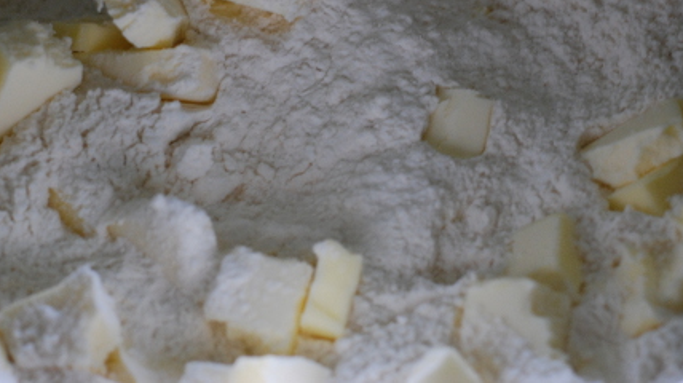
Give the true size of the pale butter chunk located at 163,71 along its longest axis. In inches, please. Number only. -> 1.0
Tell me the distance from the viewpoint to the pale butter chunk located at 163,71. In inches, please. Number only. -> 10.1
